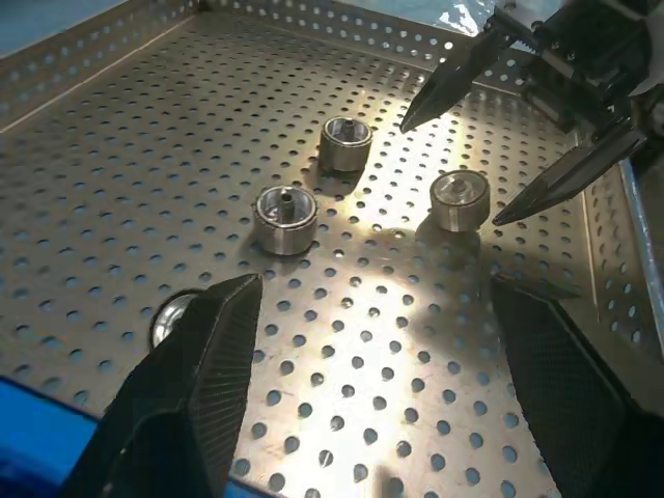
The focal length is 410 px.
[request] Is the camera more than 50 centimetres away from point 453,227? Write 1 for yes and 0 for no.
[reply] 0
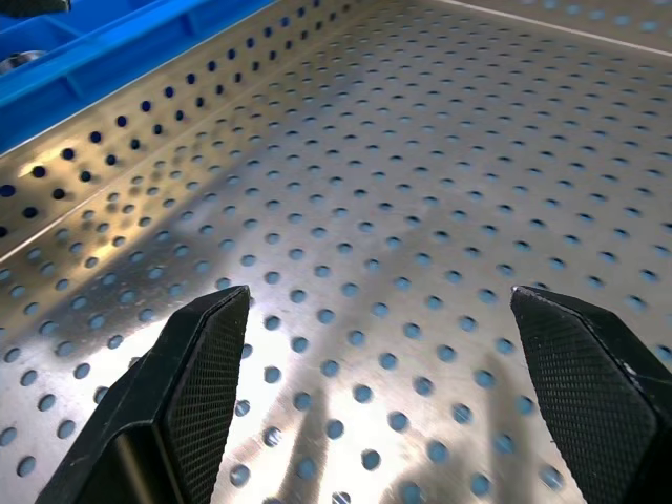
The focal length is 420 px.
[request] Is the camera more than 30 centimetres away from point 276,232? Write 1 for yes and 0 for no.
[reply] 0
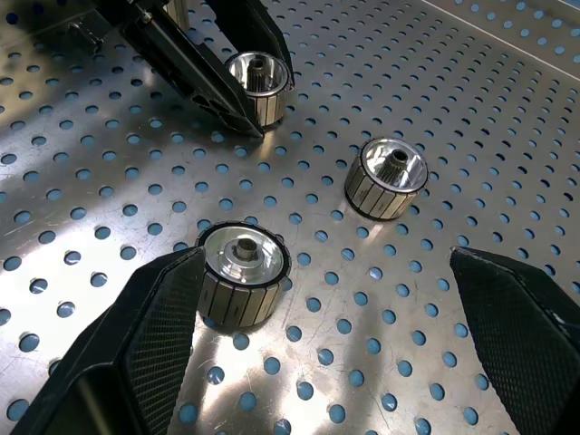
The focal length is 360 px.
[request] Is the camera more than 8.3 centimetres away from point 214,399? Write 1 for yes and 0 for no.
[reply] 1
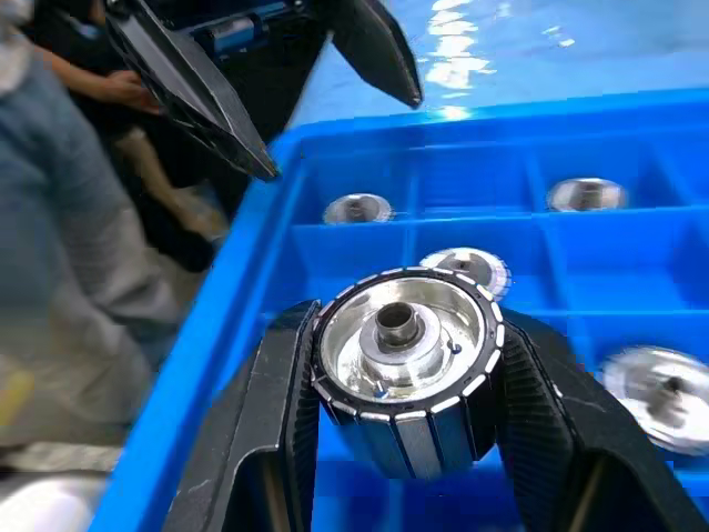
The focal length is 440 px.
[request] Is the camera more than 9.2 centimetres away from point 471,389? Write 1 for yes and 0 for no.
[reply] 0
